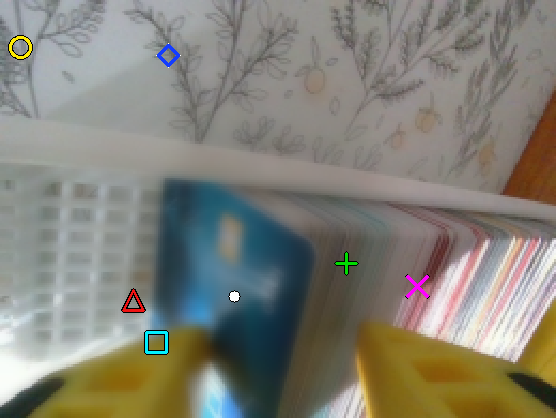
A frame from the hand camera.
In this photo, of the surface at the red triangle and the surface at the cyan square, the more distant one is the surface at the red triangle.
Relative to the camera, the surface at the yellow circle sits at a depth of 82 millimeters.
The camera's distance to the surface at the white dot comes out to 84 millimeters.
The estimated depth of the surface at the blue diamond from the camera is 98 millimeters.
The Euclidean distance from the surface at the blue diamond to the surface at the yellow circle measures 35 millimeters.
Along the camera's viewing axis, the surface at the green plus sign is 83 millimeters out.
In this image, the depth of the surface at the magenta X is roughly 105 millimeters.
